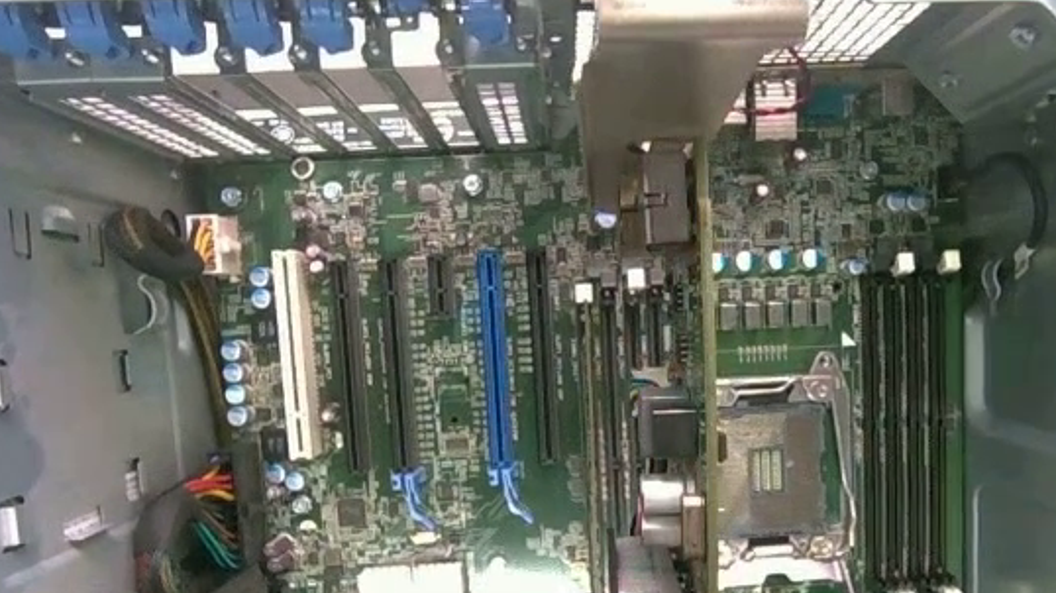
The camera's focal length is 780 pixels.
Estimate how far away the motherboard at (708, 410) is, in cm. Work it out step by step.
Physical size ≈ 30.9 cm
Opposite edges: (254, 438), (960, 395)
Size in the image = √((960 - 254)² + (438 - 395)²) = 707 px
Depth = focal length × physical size / size in the image = 780 × 30.9 / 707 = 34.1 cm
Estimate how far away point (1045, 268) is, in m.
0.284
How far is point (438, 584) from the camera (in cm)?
33.6
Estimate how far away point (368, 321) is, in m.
0.328
